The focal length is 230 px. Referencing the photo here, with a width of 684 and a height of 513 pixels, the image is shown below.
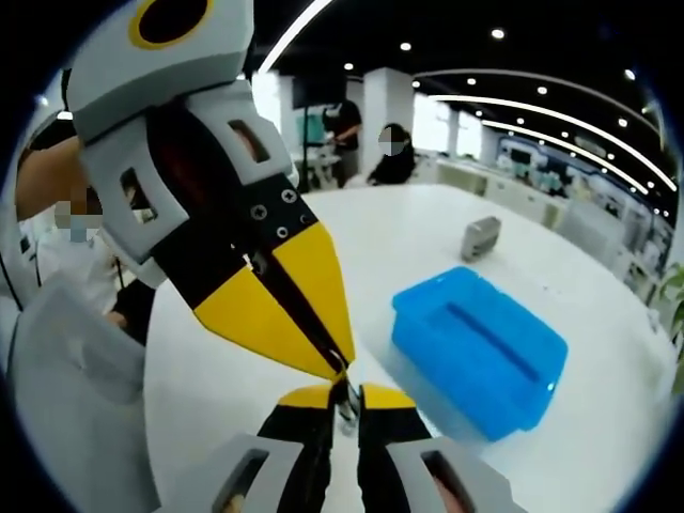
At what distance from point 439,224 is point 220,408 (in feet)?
1.842

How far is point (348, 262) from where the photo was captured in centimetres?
35.7

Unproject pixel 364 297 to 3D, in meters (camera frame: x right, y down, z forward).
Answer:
(0.025, 0.033, 0.286)

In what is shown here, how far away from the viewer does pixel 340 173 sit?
2.203 m

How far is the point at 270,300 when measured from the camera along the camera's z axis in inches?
2.45

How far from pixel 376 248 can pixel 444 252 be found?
0.428ft

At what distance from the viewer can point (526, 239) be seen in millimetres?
501

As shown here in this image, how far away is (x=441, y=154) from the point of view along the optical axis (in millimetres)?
4201

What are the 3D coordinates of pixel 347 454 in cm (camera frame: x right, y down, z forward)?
(0.2, 13.7, 12.9)

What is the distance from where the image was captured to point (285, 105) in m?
2.927

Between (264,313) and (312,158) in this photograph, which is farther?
(312,158)

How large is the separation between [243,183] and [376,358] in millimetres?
194

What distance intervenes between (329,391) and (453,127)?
5.708 metres

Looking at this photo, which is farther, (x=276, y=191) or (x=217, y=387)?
(x=217, y=387)

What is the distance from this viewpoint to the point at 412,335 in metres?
0.192

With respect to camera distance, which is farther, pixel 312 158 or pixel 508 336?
pixel 312 158

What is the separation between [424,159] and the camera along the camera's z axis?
2.597 metres

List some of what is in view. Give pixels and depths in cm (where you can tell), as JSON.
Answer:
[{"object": "tweezers", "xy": [344, 406]}, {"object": "small grey block", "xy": [480, 238], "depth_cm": 34.1}]
